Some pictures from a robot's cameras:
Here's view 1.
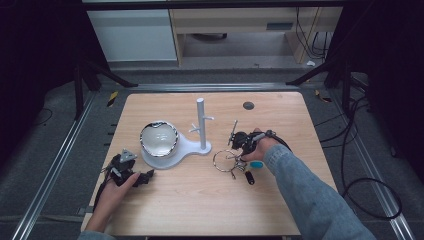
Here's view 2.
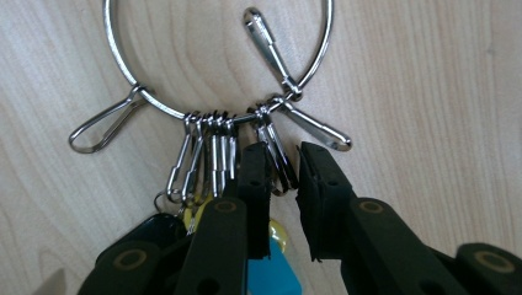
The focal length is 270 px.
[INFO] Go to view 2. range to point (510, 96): 11.7 cm
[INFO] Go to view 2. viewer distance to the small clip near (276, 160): 9.4 cm
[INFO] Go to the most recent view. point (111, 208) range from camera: 11.4 cm
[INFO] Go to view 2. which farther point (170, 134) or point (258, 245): point (170, 134)
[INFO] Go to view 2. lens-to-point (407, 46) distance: 11.0 cm
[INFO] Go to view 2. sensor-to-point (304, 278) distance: 12.8 cm
